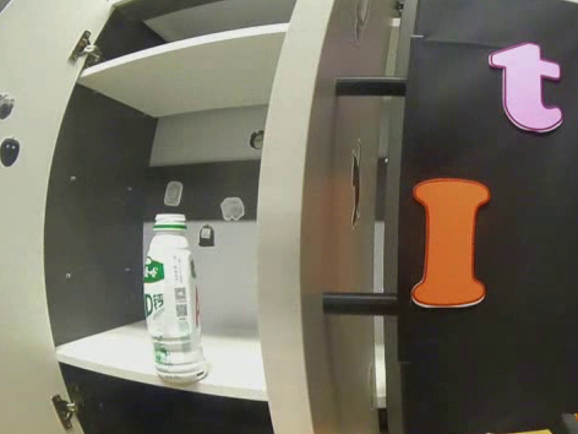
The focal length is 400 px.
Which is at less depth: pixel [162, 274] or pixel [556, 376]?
pixel [162, 274]
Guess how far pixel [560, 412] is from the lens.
655 millimetres
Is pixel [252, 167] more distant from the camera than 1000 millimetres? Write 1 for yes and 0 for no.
0
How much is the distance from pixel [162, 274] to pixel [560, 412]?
924 millimetres
